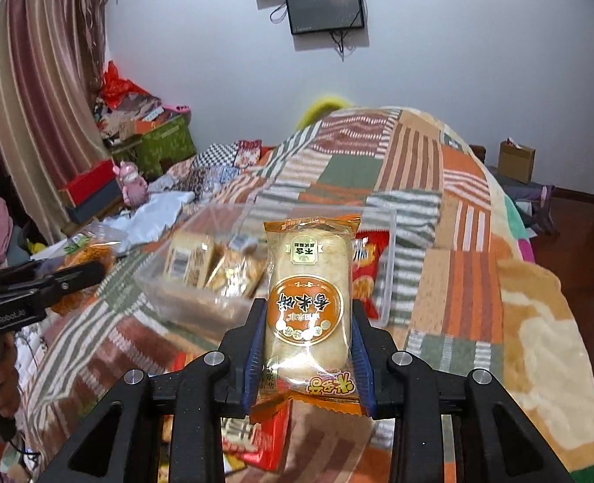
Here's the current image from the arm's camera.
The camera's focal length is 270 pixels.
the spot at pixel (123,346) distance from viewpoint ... 26 centimetres
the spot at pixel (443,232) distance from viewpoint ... 36 centimetres
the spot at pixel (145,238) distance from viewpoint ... 67 centimetres
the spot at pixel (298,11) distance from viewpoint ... 103 centimetres
